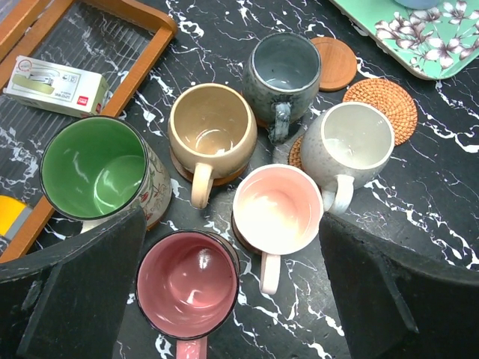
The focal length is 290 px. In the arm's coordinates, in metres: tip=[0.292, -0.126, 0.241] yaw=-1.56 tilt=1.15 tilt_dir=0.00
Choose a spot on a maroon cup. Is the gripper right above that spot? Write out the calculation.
Maroon cup: pixel (188, 272)
Spot straight below the gripper: (228, 246)
Gap right in the picture ≈ -0.047 m
Gap up in the picture ≈ -0.031 m
Picture right, in the arm's axes = (cos(yaw), sin(yaw)) = (cos(-1.56), sin(-1.56)) = (0.011, -1.000)
Picture up, in the arm's axes = (-sin(yaw), cos(yaw)) = (1.000, 0.011)
Move = gap right × picture right + gap up × picture up = -0.047 × (0.011, -1.000) + (-0.031) × (1.000, 0.011) = (-0.032, 0.047) m
New position = tip + move = (0.292, -0.126) + (-0.032, 0.047) = (0.260, -0.079) m
Distance to move = √((-0.032)² + 0.047²) = 0.057 m
Lined up (within 0.02 m)? 0.057 ≥ 0.02, so no
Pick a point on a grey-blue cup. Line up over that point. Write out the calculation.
Grey-blue cup: pixel (283, 65)
Spot straight below the gripper: (228, 246)
Gap right in the picture ≈ 0.071 m
Gap up in the picture ≈ 0.235 m
Picture right, in the arm's axes = (cos(yaw), sin(yaw)) = (cos(-1.56), sin(-1.56)) = (0.011, -1.000)
Picture up, in the arm's axes = (-sin(yaw), cos(yaw)) = (1.000, 0.011)
Move = gap right × picture right + gap up × picture up = 0.071 × (0.011, -1.000) + 0.235 × (1.000, 0.011) = (0.236, -0.068) m
New position = tip + move = (0.292, -0.126) + (0.236, -0.068) = (0.528, -0.194) m
Distance to move = √(0.236² + (-0.068)²) = 0.246 m
Lined up already (within 0.02 m)? 0.246 ≥ 0.02, so no
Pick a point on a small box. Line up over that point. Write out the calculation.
Small box: pixel (60, 89)
Spot straight below the gripper: (228, 246)
Gap right in the picture ≈ -0.220 m
Gap up in the picture ≈ 0.195 m
Picture right, in the arm's axes = (cos(yaw), sin(yaw)) = (cos(-1.56), sin(-1.56)) = (0.011, -1.000)
Picture up, in the arm's axes = (-sin(yaw), cos(yaw)) = (1.000, 0.011)
Move = gap right × picture right + gap up × picture up = -0.220 × (0.011, -1.000) + 0.195 × (1.000, 0.011) = (0.193, 0.222) m
New position = tip + move = (0.292, -0.126) + (0.193, 0.222) = (0.485, 0.096) m
Distance to move = √(0.193² + 0.222²) = 0.294 m
Lined up already (within 0.02 m)? 0.294 ≥ 0.02, so no
